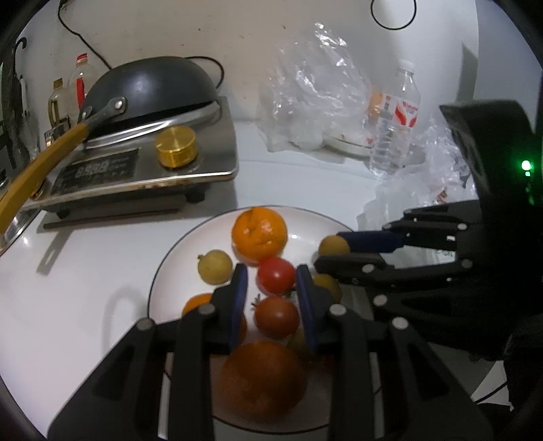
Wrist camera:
depth of the surface at (285, 251) -> The distance between the lens and the surface at (285, 251) is 18.4 cm.
depth of the surface at (119, 321) -> The distance between the lens and the surface at (119, 321) is 11.9 cm.
depth of the surface at (423, 266) -> The distance between the lens and the surface at (423, 266) is 8.7 cm.
depth of the surface at (255, 346) -> The distance between the lens and the surface at (255, 346) is 8.9 cm.
depth of the surface at (164, 240) -> The distance between the lens and the surface at (164, 240) is 19.2 cm.
depth of the surface at (206, 239) -> The distance between the lens and the surface at (206, 239) is 16.3 cm.
Tell me the distance from the viewpoint to the surface at (303, 146). -> Relative to the camera, the surface at (303, 146) sits at a depth of 38.9 cm.
